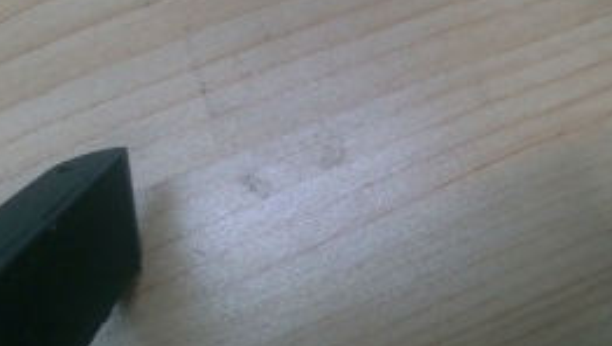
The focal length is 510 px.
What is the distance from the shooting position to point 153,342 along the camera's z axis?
0.10m

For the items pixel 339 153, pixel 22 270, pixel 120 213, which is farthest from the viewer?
pixel 339 153

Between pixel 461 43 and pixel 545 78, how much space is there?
0.064ft

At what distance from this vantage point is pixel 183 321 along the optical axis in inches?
3.90

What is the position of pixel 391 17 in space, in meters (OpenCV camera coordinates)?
(0.019, -0.035, 0.112)

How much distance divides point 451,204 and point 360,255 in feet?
0.07

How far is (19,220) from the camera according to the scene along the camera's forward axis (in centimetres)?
6.4

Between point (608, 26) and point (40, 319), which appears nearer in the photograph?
point (40, 319)

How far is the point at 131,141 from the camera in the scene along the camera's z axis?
0.353 feet

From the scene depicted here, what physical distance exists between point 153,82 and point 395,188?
0.06 meters

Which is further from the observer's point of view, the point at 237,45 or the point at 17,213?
the point at 237,45

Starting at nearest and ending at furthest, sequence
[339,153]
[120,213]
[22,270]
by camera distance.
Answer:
[22,270]
[120,213]
[339,153]

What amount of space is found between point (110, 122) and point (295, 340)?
59mm

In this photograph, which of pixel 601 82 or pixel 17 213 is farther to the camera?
pixel 601 82

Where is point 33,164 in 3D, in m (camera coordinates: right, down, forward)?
(-0.056, -0.002, 0.107)

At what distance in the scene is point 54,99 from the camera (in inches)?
4.35

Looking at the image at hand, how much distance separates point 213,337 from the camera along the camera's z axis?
0.322ft

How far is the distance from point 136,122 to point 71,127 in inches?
0.55

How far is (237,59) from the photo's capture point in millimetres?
111

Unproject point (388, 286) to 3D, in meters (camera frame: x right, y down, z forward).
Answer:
(0.016, 0.022, 0.098)

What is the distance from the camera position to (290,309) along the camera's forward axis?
0.323ft

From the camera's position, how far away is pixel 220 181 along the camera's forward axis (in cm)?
10.5

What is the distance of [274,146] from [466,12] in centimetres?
5.3
